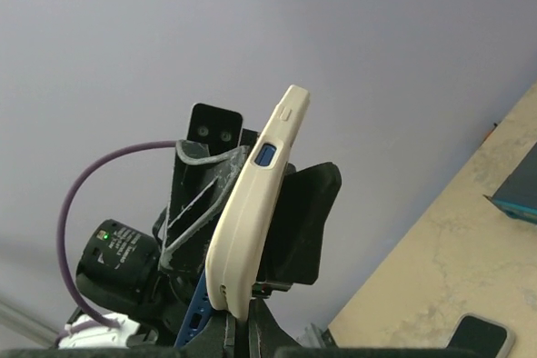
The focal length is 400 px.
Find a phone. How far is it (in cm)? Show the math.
Location: (483, 336)
Endpoints: (457, 326), (508, 353)
Apparent size = sqrt((508 - 457)**2 + (353 - 326)**2) = 58 px
True size ~ 7.0 cm
Distance = focal length * true size / apparent size = 400 * 7.0 / 58 = 48.3 cm
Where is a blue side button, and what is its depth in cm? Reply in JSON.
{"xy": [266, 153], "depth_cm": 13.5}
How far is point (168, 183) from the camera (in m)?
0.710
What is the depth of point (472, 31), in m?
0.681
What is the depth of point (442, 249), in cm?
64.1
